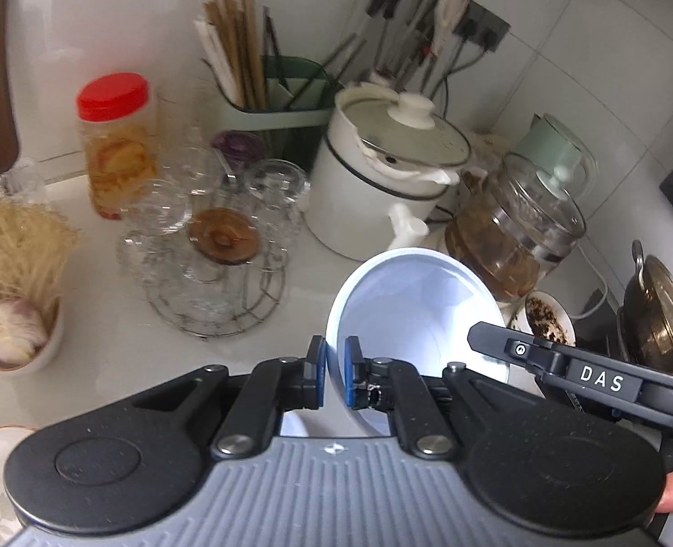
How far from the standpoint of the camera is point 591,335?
21.83 inches

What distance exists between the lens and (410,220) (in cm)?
34.9

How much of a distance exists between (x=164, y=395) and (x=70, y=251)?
10.68 inches

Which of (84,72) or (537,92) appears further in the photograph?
(537,92)

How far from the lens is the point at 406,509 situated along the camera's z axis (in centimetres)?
4.4

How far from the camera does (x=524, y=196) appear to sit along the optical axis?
0.333 metres

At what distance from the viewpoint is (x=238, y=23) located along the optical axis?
284mm

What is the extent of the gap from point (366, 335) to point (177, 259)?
0.568 feet

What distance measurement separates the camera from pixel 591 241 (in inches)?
29.58

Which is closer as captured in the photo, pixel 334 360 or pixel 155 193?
pixel 334 360

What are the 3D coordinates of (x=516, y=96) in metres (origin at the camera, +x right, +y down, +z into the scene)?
(0.529, -0.516, 0.803)

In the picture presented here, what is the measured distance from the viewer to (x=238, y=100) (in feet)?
1.148

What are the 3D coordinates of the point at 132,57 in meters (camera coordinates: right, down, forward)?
(-0.255, -0.268, 0.304)

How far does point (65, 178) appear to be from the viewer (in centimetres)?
37.7

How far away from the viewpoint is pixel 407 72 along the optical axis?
0.440 meters

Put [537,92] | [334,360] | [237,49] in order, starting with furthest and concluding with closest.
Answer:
[537,92] > [237,49] > [334,360]

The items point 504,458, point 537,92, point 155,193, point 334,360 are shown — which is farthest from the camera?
point 537,92

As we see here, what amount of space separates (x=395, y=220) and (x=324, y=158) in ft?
0.369

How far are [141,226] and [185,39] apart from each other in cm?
27.0

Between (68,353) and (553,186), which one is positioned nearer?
(68,353)

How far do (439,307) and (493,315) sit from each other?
0.119 ft

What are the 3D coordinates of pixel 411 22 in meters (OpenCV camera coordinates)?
(0.104, -0.346, 0.369)

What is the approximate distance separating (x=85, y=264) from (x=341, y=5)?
1.643ft
